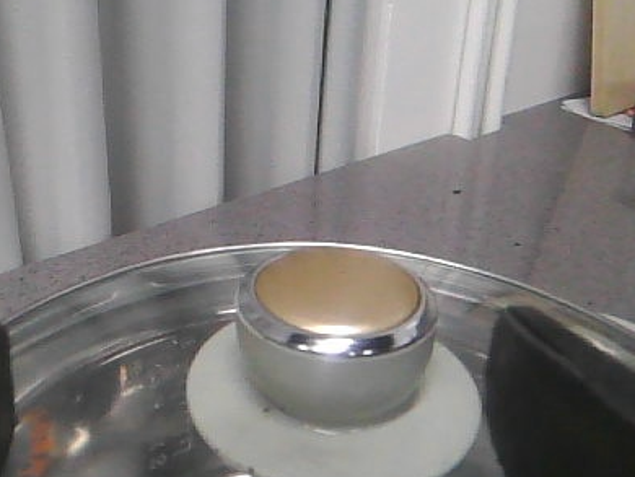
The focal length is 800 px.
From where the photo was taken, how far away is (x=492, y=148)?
0.837 m

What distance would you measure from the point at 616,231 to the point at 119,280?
505mm

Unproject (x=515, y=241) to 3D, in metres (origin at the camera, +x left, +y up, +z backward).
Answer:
(-0.155, -0.002, -0.654)

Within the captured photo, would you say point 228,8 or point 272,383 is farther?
point 228,8

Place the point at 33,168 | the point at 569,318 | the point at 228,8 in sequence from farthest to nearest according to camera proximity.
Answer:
the point at 228,8, the point at 33,168, the point at 569,318

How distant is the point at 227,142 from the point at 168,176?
7.4cm

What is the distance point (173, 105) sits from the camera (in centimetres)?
64.6

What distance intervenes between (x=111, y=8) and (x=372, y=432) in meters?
0.506

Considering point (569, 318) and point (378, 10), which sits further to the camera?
point (378, 10)

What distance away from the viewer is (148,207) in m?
0.688

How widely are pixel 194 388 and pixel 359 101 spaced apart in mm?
615

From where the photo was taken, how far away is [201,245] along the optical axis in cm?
60.8

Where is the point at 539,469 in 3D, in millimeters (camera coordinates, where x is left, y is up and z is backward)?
(-26, -27, -101)

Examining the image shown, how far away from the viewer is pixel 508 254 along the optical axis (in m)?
0.633

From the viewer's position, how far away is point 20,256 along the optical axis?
0.573 m

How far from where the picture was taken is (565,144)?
0.866 metres

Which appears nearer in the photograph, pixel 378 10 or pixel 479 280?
pixel 479 280

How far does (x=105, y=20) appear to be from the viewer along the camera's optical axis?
60.3 cm

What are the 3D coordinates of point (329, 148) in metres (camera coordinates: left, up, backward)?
(-0.012, 0.086, -0.772)

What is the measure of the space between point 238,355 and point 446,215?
510 millimetres

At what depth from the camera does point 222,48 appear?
0.636 meters

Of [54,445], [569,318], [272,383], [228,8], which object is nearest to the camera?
[272,383]

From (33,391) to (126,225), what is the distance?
452 millimetres
